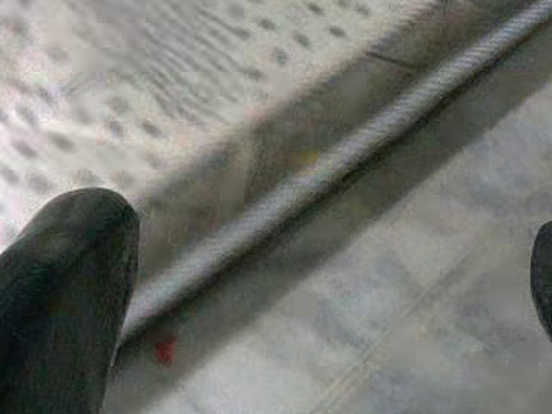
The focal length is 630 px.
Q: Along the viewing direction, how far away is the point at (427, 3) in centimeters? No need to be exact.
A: 34
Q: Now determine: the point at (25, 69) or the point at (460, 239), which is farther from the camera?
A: point at (460, 239)
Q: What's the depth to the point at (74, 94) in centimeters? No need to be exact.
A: 31
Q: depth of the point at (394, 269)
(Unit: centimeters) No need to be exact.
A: 74
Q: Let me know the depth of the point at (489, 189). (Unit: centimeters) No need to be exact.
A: 78
